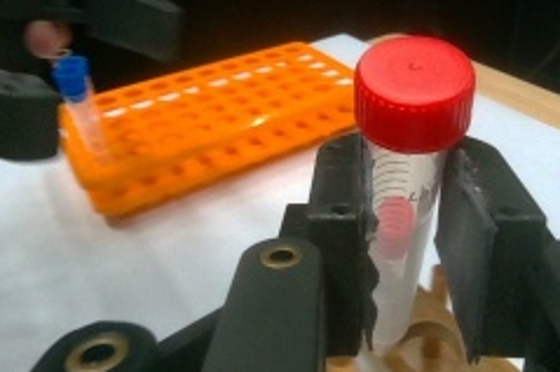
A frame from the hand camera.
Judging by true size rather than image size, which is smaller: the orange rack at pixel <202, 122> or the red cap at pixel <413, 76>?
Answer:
The red cap.
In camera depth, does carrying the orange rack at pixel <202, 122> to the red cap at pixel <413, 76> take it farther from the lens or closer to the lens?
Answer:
Closer.
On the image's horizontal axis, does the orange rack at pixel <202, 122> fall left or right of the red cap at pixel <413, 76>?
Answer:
Left.
